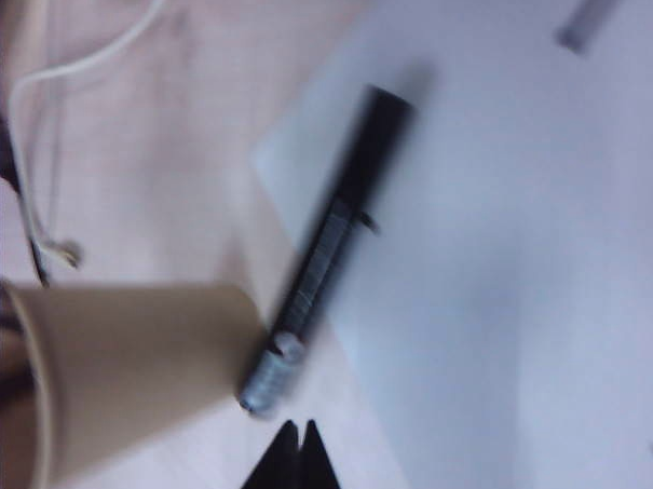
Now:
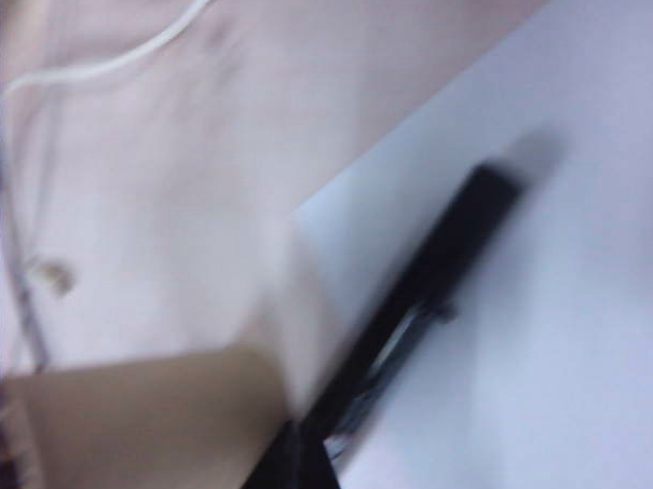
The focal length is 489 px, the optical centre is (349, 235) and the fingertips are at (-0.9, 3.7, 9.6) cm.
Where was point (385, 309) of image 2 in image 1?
[320, 222]
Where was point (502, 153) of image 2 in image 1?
[391, 82]
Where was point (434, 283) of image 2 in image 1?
[354, 195]
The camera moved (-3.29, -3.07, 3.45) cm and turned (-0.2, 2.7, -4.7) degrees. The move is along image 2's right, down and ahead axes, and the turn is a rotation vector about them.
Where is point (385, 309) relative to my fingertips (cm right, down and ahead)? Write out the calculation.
In image 1: (320, 222)
Lens distortion: small
Corrected for the turn = (320, 222) rotated by (0.2, -2.7, 4.7) degrees = (298, 217)
Shift in y = 217 - 309 = -92 px
Pixels from centre = 217 - 235 = -18 px
Depth = (focal length · move down - pixels from centre · move ahead) / shift = (489 · (-3.07) - (-18) · 3.45) / (-92) = (-1501.23 - (-62.1)) / (-92) = -1439.13 / (-92) = 15.6 cm
Right of the camera = (x - centre x) · depth / focal length = (385 - 349) · 15.6 / 489 = 1.1 cm
Down from the camera = (y - centre y) · depth / focal length = (309 - 235) · 15.6 / 489 = 2.4 cm
Offset = (right, down, depth) - fingertips = (1.1, 2.4, 15.6) - (-0.9, 3.7, 9.6) = (2.0, -1.3, 6.0) cm
Between the fingers? no
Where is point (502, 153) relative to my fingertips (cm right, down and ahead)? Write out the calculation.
In image 1: (391, 82)
Lens distortion: small
Corrected for the turn = (391, 82) rotated by (0.2, -2.7, 4.7) degrees = (380, 84)
Shift in x = 380 - 502 = -122 px
Pixels from centre = 380 - 349 = 31 px
Depth = (focal length · move right - pixels from centre · move ahead) / shift = (489 · (-3.29) - 31 · 3.45) / (-122) = (-1608.81 - 106.95) / (-122) = -1715.76 / (-122) = 14.1 cm
Right of the camera = (x - centre x) · depth / focal length = (502 - 349) · 14.1 / 489 = 4.4 cm
Down from the camera = (y - centre y) · depth / focal length = (153 - 235) · 14.1 / 489 = -2.4 cm
Offset = (right, down, depth) - fingertips = (4.4, -2.4, 14.1) - (-0.9, 3.7, 9.6) = (5.3, -6.1, 4.5) cm
Between the fingers? no
